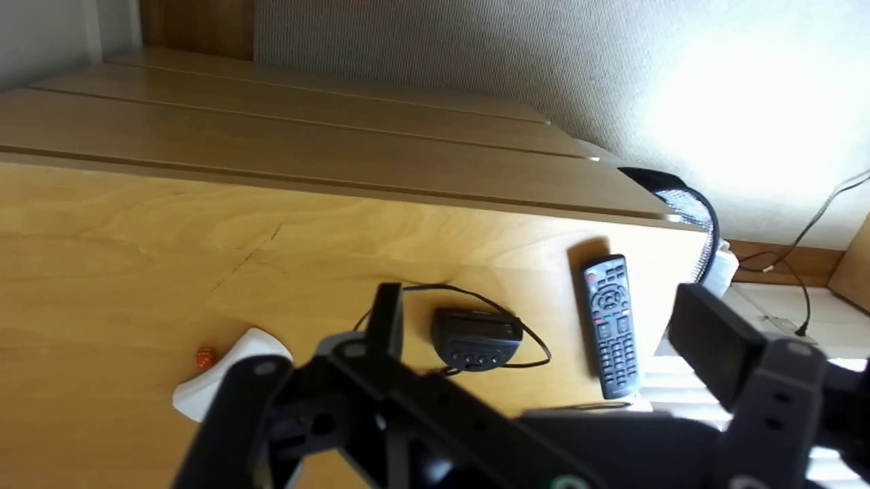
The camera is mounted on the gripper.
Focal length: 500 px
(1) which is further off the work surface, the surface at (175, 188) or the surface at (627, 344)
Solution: the surface at (627, 344)
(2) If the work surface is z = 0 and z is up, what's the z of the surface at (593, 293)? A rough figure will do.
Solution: approx. 19 mm
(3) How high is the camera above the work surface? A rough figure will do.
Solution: approx. 446 mm
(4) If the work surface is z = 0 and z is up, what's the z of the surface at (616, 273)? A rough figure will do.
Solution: approx. 16 mm
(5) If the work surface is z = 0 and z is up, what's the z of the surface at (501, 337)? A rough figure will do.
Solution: approx. 36 mm
